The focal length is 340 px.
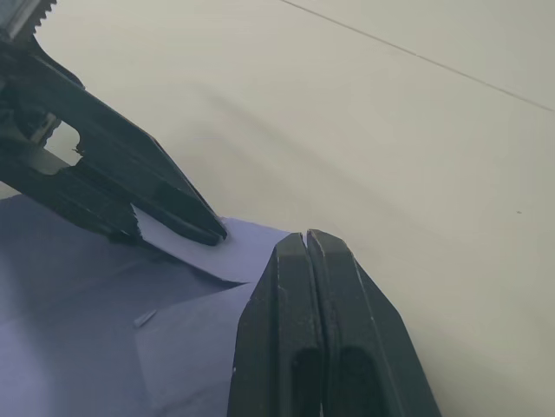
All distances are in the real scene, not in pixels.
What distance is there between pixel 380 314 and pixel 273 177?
9.8cm

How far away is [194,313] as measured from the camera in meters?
0.10

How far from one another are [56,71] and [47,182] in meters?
0.03

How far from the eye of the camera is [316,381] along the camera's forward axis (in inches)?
2.29

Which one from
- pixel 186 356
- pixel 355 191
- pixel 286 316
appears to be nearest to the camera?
pixel 286 316

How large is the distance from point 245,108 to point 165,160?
95mm

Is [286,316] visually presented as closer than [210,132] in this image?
Yes

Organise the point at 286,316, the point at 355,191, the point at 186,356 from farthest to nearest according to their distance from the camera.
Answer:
the point at 355,191 → the point at 186,356 → the point at 286,316

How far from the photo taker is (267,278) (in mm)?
74

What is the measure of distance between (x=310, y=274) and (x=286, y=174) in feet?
0.29

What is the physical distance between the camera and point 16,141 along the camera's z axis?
106 millimetres

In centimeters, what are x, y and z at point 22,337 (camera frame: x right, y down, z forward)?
(-8.0, 4.1, 10.5)

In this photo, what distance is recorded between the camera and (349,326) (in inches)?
2.35

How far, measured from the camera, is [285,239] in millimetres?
86

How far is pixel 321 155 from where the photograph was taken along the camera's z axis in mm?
164

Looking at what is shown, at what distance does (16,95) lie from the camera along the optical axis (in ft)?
0.34

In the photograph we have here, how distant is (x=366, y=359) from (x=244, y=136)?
0.448ft

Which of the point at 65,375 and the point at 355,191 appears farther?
the point at 355,191

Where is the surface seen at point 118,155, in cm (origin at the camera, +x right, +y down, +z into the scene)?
(-4.9, -1.6, 10.5)

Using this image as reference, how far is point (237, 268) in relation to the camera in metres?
0.11

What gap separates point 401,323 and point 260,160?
0.11 meters

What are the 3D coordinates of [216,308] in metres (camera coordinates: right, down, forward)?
(-0.018, 0.030, 0.100)

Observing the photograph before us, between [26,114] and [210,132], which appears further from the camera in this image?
[210,132]
